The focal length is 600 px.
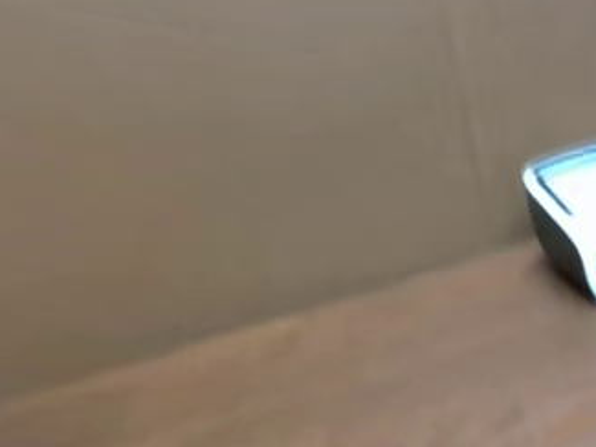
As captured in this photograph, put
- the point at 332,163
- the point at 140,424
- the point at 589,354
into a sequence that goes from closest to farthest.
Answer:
the point at 589,354
the point at 140,424
the point at 332,163

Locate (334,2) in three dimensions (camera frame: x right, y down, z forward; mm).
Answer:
(33, -201, 554)

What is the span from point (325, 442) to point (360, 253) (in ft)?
0.801

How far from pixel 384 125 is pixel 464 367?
0.822 feet

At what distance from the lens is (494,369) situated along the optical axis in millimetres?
440

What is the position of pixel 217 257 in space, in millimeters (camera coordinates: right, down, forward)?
(-85, 36, 629)

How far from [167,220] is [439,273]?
0.285 m

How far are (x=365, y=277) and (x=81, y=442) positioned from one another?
1.062 ft

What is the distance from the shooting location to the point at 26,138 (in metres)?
0.588

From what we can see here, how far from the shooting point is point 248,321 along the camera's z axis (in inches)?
25.68

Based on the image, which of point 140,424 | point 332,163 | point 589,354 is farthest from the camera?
point 332,163

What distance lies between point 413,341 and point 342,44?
28.0 centimetres

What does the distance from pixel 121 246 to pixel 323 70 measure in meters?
0.274

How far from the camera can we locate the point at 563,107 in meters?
0.587

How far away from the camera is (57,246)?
2.043 ft

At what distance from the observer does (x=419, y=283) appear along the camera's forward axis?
609 millimetres

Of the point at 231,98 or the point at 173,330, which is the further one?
the point at 173,330

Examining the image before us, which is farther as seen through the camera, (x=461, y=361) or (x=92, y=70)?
(x=92, y=70)

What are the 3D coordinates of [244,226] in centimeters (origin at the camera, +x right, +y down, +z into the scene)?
(-5.5, 0.3, 61.9)

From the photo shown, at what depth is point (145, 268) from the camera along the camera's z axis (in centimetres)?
63.1

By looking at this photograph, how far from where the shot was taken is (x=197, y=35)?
561 mm

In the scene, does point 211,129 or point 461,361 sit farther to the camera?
point 211,129

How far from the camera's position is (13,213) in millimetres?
611
